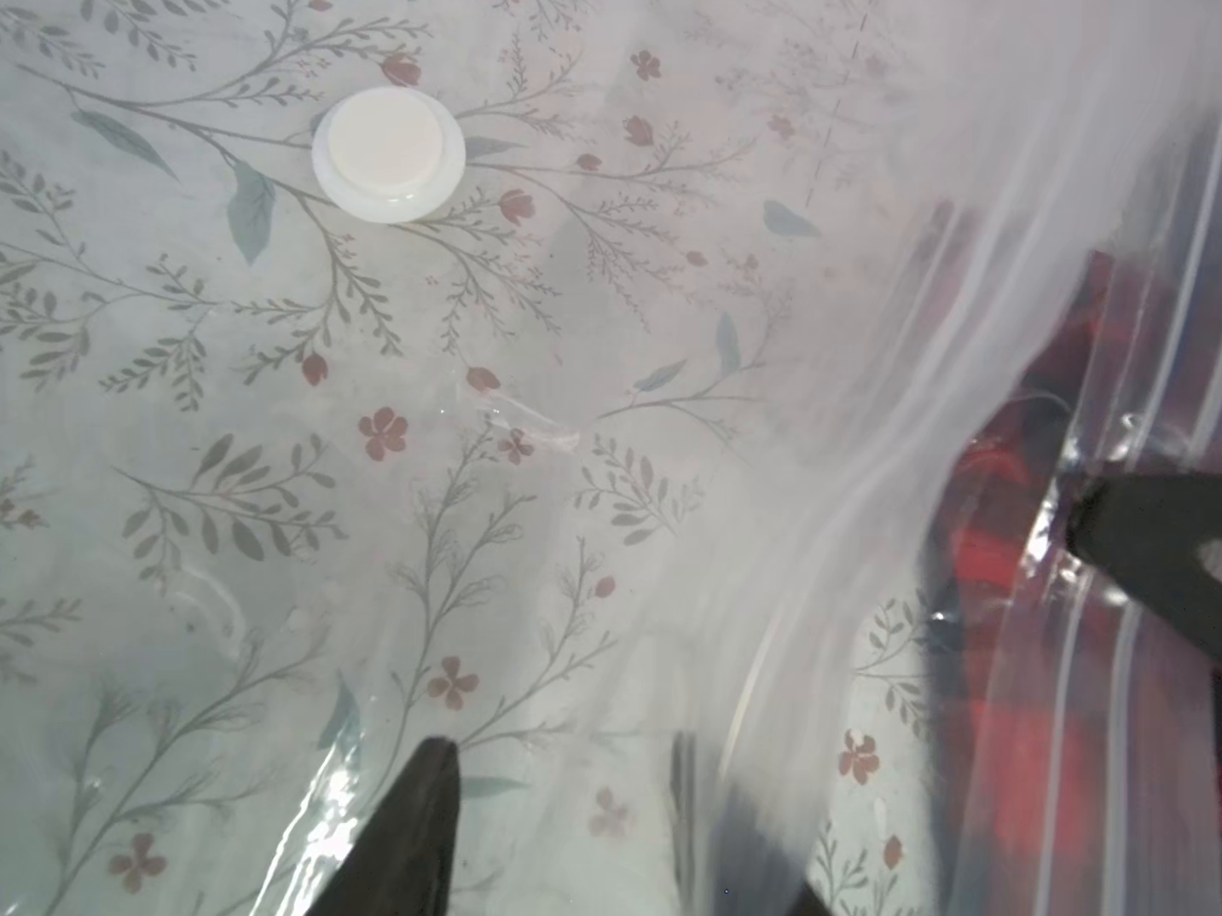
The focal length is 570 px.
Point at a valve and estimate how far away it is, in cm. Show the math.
Pixel: (388, 153)
Edges: (311, 154), (466, 154)
Span in the image = 466 − 311 = 155 px
True span ≈ 5.7 cm
Depth = focal length × true span / span in the image = 570 × 5.7 / 155 = 21.0 cm
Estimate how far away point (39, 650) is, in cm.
15.2
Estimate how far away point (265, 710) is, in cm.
16.0
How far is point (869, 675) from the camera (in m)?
0.201
